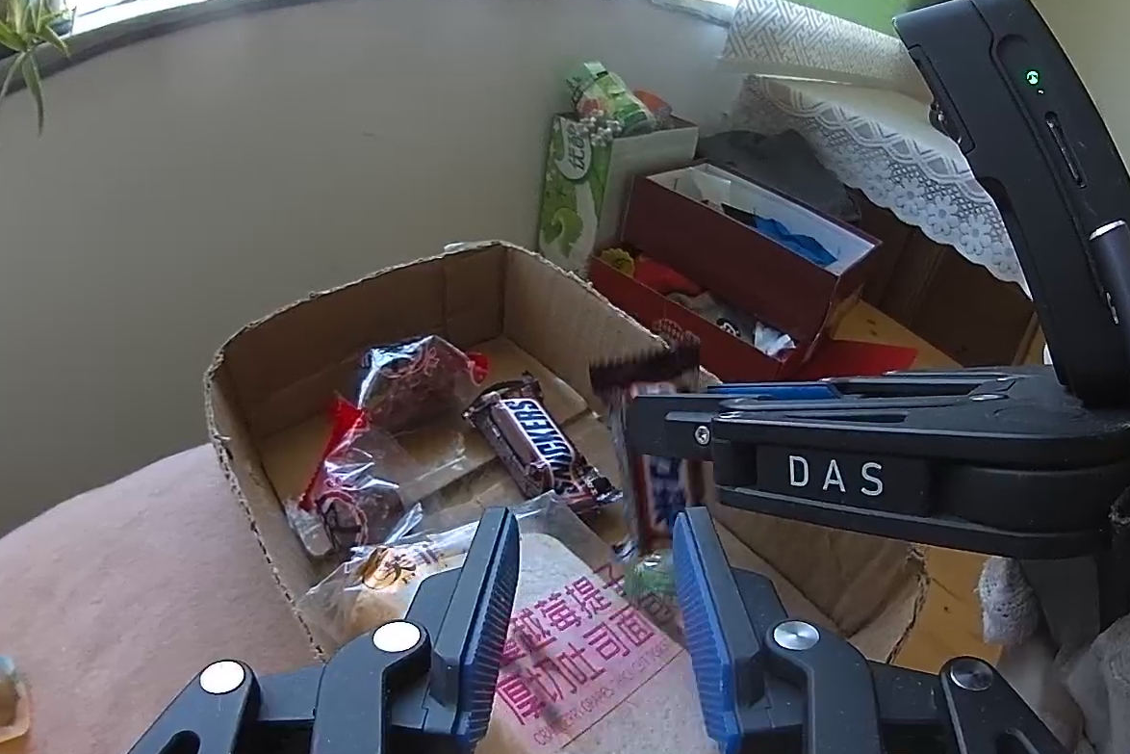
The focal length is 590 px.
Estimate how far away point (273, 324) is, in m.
0.236
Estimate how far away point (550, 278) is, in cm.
29.2
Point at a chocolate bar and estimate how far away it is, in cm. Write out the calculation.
Location: (513, 416)
Edge pixels: (510, 474), (565, 434)
Apparent span = sqrt((565 - 510)^2 + (474 - 434)^2) = 68 px
True span ≈ 3.0 cm
Distance from the camera = focal length * true span / apparent span = 590 * 3.0 / 68 = 26.0 cm
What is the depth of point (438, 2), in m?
0.558
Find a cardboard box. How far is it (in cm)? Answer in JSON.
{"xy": [498, 299], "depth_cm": 32.0}
